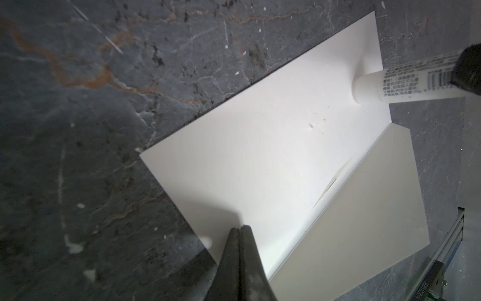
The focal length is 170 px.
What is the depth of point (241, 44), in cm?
9.2
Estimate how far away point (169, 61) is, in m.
0.075
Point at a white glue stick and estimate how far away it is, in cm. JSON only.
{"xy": [419, 79], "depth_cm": 10.7}
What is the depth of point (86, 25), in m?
0.061
